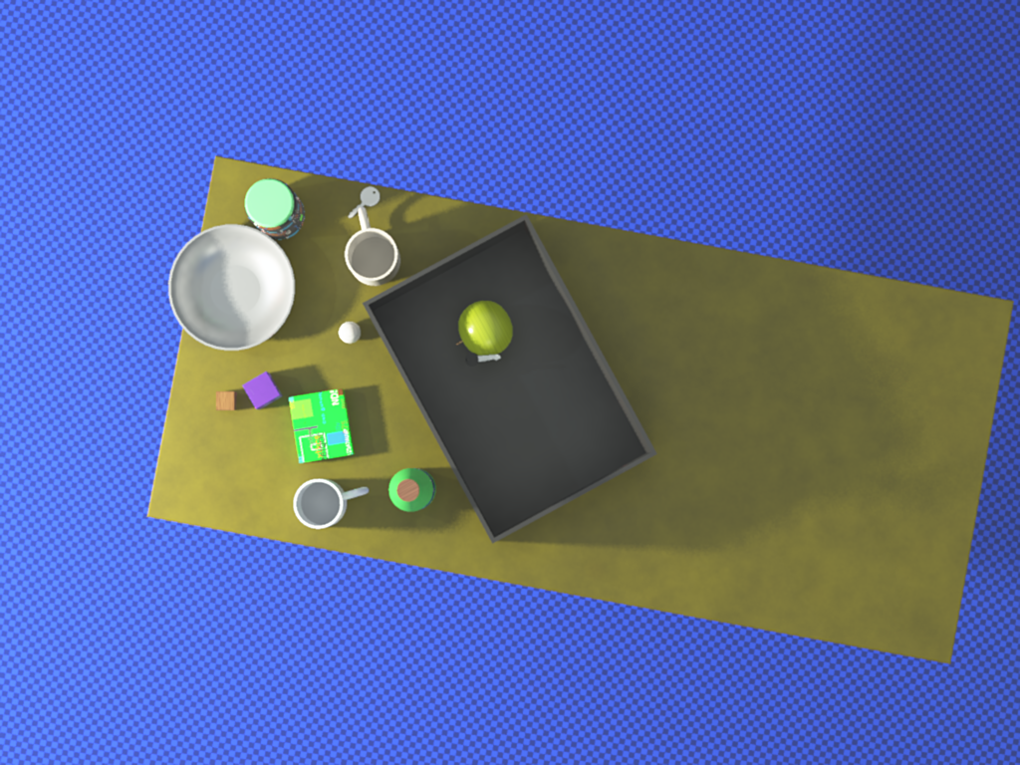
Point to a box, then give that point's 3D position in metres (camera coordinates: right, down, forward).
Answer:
(321, 425), at (-0.270, 0.062, 3.239)

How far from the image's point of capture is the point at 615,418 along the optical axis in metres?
3.26

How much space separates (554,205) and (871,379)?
0.97 metres

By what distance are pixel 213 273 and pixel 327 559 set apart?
0.92 metres

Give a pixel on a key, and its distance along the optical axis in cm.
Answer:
[477,359], 321.4 cm

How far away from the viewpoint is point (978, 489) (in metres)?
3.26

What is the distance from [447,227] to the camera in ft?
10.75

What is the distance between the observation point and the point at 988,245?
4.08m

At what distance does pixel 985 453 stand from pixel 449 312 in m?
0.80

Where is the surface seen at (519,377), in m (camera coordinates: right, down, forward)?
(0.014, -0.008, 3.266)

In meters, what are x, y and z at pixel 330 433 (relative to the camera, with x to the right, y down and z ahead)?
(-0.257, 0.073, 3.239)

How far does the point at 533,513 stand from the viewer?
3.26m

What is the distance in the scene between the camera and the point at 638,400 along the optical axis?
3267 mm

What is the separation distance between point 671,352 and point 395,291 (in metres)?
0.41

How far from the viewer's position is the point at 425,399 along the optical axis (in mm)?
3264

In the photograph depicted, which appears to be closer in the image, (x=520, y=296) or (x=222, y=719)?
(x=520, y=296)

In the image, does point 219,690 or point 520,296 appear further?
point 219,690

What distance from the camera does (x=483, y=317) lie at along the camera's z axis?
319.1 centimetres
